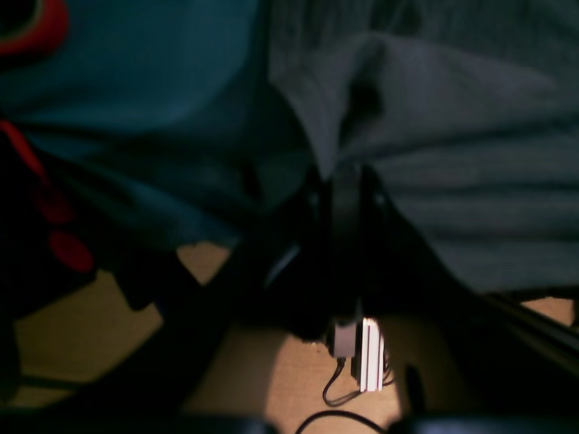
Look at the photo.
Find the depth of point x=244, y=30. Round it. Reply in plain English. Answer: As far as I can tell, point x=244, y=30 is 0.19 m from the camera.
What's the camera's distance to point x=13, y=41? Round it. Reply in plain English. Answer: The image puts point x=13, y=41 at a depth of 0.17 m.
Check whether the distance from the camera to point x=194, y=122 is below 0.13 m. Yes or no? Answer: no
Could you check if point x=195, y=227 is closer to the camera than 0.3 m? Yes or no? Answer: yes
